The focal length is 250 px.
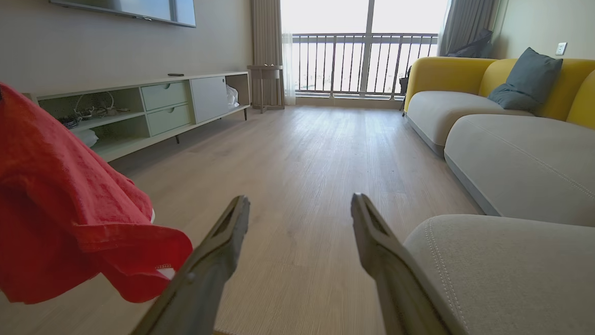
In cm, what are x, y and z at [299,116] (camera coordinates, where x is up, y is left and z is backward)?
(56.7, -2.3, -282.3)

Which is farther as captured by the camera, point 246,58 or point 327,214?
point 246,58

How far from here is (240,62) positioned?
3.01 metres

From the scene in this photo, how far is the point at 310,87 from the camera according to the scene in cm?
353.8

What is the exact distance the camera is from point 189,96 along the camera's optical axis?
173.3cm

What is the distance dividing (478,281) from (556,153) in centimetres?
70.9

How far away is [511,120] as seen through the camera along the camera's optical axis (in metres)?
1.09

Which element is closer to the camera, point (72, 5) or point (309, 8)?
point (72, 5)

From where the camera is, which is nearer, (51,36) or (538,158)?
(538,158)

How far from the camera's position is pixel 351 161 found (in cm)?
160.2

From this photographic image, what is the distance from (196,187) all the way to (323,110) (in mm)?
2145

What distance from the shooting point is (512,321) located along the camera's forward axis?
10.05 inches

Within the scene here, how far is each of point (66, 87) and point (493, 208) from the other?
6.119 ft

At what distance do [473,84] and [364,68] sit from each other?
4.701 feet

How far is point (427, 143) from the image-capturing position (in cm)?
177.3

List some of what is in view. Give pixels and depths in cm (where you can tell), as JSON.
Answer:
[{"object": "low TV cabinet", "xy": [165, 105], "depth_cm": 154.5}, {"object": "seat", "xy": [524, 274], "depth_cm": 30.2}, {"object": "held garment", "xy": [47, 191]}]

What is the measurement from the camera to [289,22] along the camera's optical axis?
3.18 metres

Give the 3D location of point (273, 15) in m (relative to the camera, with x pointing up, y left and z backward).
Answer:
(1.873, 0.290, -3.071)
